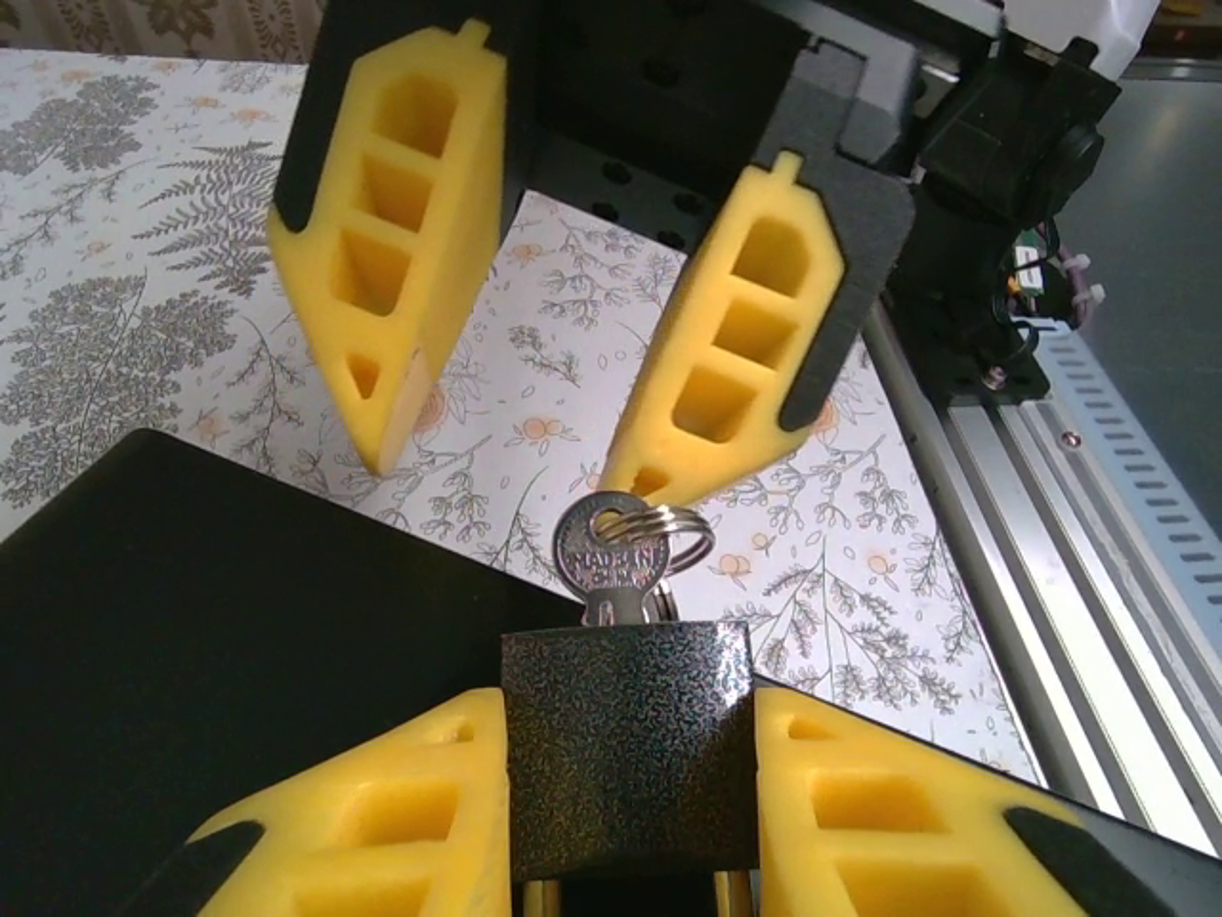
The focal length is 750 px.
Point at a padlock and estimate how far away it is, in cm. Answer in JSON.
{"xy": [625, 746], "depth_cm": 8.4}
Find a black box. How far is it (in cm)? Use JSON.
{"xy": [230, 631], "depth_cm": 11.0}
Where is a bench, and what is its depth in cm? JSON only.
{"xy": [115, 344], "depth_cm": 37.7}
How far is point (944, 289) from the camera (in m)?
0.438
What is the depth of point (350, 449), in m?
0.350
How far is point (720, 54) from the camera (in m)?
0.117
